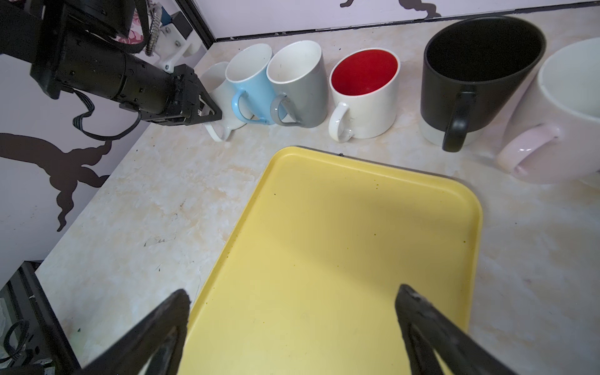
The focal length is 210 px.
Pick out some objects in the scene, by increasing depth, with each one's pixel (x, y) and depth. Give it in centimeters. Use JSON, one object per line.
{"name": "black mug", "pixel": [472, 67], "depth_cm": 23.6}
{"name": "yellow tray", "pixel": [307, 279], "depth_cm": 24.9}
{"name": "gray mug", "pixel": [305, 84], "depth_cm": 27.7}
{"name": "white mug", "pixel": [364, 86], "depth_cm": 30.6}
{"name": "light blue mug", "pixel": [246, 71], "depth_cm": 36.7}

